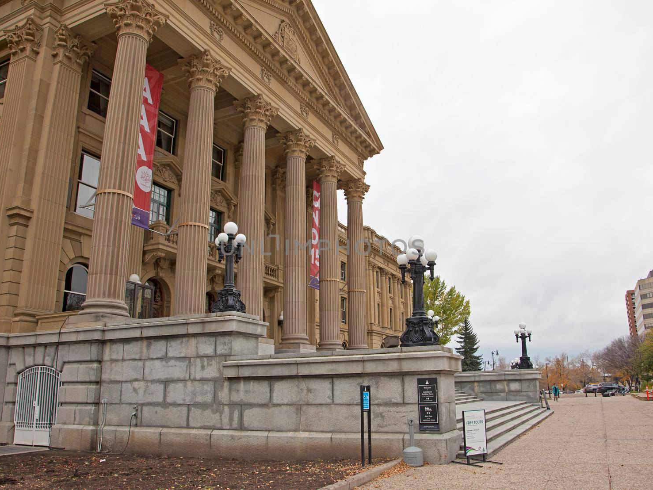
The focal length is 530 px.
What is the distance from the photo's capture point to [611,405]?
3463 centimetres

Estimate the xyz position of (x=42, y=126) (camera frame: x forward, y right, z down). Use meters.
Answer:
(19.53, -10.47, -4.38)

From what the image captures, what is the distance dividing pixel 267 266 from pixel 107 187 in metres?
15.3

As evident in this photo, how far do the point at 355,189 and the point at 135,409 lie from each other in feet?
75.9

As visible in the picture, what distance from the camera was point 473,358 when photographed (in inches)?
3129

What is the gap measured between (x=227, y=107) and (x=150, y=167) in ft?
29.2

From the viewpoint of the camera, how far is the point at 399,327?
65.5m

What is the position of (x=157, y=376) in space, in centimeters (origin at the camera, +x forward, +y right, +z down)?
(1504, -479, 371)

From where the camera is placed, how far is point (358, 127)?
114 feet

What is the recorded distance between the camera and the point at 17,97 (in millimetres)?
19554

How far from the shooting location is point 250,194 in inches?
948

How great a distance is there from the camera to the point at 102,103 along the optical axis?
75.4ft

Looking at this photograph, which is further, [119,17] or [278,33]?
[278,33]

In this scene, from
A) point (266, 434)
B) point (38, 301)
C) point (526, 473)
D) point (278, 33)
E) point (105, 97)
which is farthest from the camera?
point (278, 33)

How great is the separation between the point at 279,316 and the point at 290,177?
9083 mm

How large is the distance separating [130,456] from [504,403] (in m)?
18.2

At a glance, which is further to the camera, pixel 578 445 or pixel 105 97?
pixel 105 97

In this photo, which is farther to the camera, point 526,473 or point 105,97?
point 105,97

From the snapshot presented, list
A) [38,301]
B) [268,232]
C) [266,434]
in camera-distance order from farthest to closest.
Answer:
[268,232] > [38,301] > [266,434]

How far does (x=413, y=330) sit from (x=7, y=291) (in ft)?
44.5

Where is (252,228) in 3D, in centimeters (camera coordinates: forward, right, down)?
(2372, -329, -72)

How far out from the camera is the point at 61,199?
19.3 metres

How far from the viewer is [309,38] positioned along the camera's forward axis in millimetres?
30632
